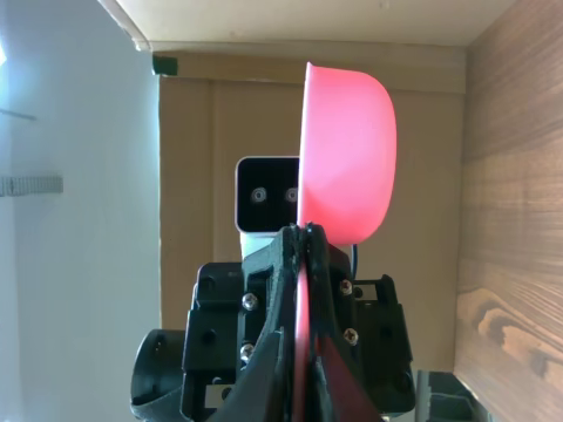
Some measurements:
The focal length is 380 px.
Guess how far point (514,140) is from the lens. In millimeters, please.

It's roughly 668mm from the lens.

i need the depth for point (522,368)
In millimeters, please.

Around 629mm.

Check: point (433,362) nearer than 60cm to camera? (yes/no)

no

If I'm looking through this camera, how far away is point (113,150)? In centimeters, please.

183cm or so.

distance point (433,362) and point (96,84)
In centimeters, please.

It's about 180cm.

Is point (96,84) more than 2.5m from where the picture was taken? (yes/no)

no

